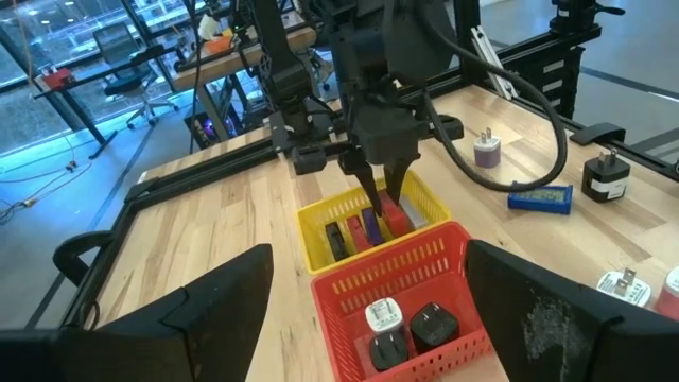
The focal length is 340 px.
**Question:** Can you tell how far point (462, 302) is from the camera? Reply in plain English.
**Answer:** The distance from the camera to point (462, 302) is 322 millimeters.

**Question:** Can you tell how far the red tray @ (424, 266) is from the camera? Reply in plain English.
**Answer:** The distance from the camera to the red tray @ (424, 266) is 343 millimeters.

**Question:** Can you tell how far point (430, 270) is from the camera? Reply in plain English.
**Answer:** The distance from the camera to point (430, 270) is 346 millimeters.

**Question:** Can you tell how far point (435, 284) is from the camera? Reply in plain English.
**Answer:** The distance from the camera to point (435, 284) is 344 millimeters.

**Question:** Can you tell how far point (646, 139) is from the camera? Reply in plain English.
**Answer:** The distance from the camera to point (646, 139) is 1616 millimeters.

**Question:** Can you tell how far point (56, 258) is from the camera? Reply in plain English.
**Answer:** The distance from the camera to point (56, 258) is 560 millimeters.

